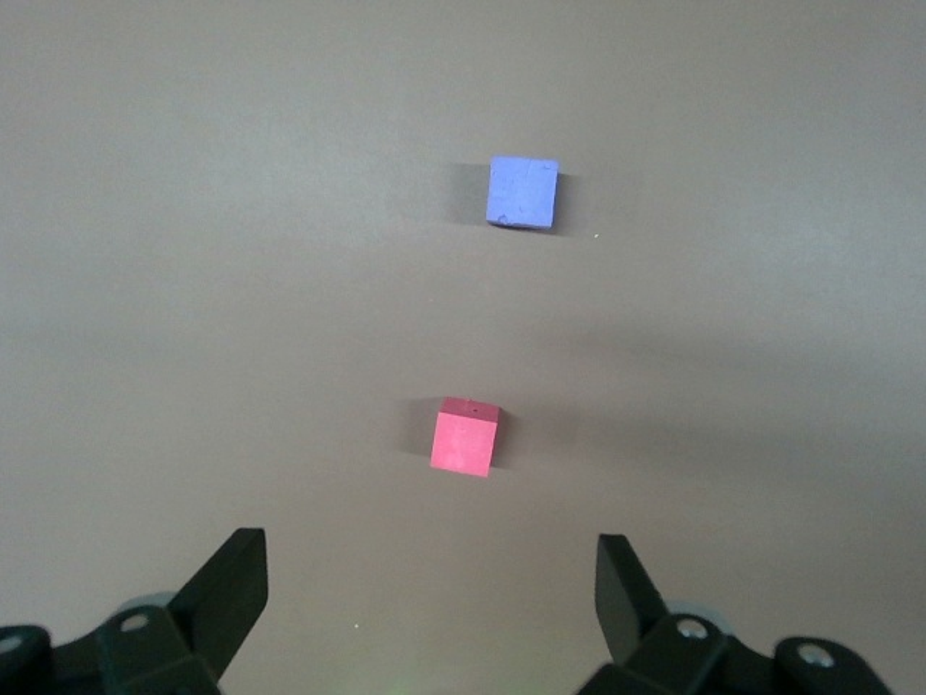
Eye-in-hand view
What's the distance from the claw tips to the small pinkish-red matte foam cube at (468, 423)? Report lengths in centimeters. Reply in plain English.

About 39.5 centimeters from the small pinkish-red matte foam cube at (468, 423).

Point the gripper at the small purple-blue matte foam cube at (523, 184): going by the camera picture, up or down? Tell me briefly.

Looks like up.

At what distance from the camera does the small purple-blue matte foam cube at (523, 184) appear? Report lengths in centimeters. Tell me briefly.

Depth: 51.6 centimeters.

Is the gripper more to the left than the small purple-blue matte foam cube at (523, 184) is?

yes

